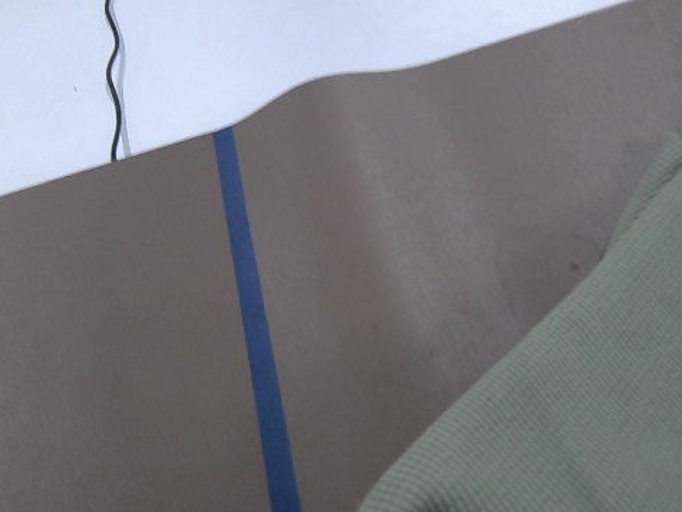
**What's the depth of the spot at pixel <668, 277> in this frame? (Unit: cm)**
22.0

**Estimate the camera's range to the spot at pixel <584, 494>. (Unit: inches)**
7.4

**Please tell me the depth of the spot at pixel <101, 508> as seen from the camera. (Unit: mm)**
234

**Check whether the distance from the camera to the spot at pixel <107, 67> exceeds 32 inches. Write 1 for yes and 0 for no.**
0

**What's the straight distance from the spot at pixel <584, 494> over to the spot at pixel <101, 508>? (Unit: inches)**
6.4

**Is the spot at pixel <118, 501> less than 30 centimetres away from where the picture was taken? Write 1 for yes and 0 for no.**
1

